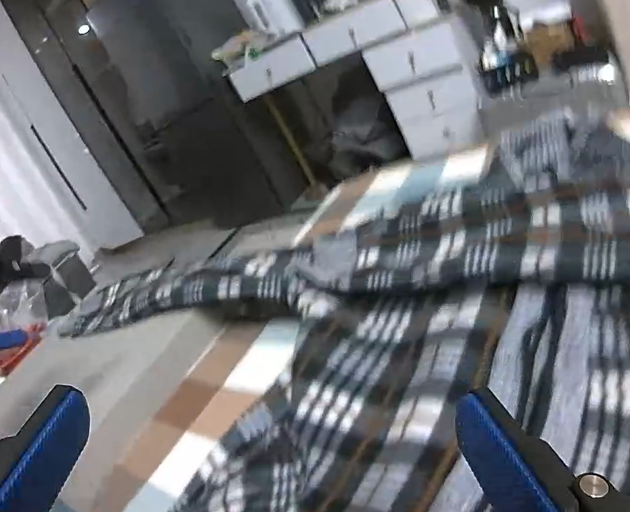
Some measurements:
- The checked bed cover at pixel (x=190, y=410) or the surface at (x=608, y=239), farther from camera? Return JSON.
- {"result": "checked bed cover at pixel (x=190, y=410)"}
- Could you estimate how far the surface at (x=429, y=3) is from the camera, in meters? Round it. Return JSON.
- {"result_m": 1.25}
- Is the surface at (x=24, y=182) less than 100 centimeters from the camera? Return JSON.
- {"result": false}
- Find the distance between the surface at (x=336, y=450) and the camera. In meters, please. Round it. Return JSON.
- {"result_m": 0.27}
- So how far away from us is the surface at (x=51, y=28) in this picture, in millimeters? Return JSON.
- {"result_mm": 1975}
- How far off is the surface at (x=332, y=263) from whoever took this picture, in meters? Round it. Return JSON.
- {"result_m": 0.46}
